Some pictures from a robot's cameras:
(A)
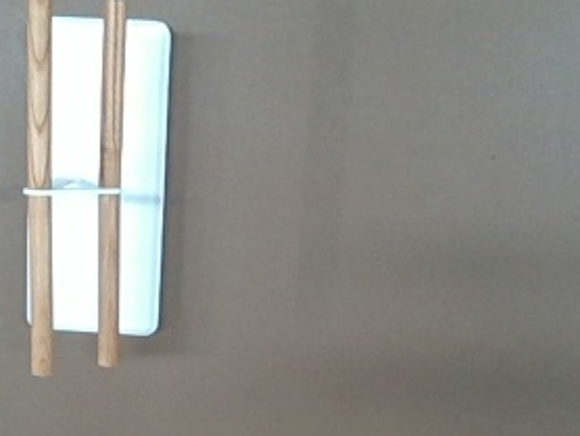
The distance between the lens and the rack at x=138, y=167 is 62 cm.
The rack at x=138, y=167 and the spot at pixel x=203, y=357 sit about 16 cm from each other.
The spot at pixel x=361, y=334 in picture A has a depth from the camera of 65 cm.
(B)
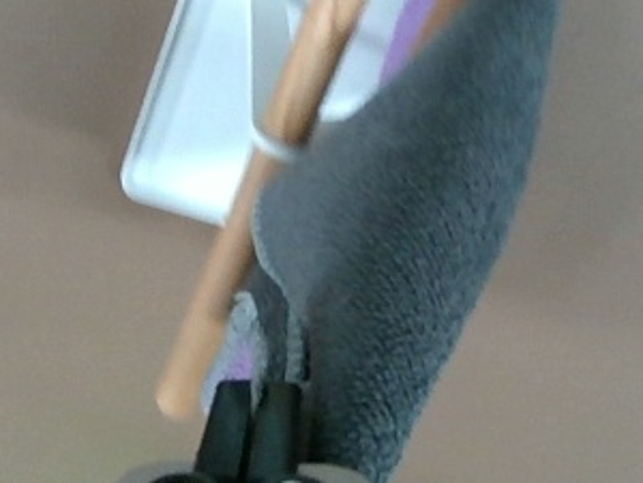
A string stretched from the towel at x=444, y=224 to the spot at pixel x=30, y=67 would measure 25 cm.
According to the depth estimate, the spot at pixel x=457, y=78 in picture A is 64 cm from the camera.
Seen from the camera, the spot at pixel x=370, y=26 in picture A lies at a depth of 63 cm.
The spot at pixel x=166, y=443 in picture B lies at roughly 52 cm from the camera.
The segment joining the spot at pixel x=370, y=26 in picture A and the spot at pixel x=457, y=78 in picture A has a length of 8 cm.
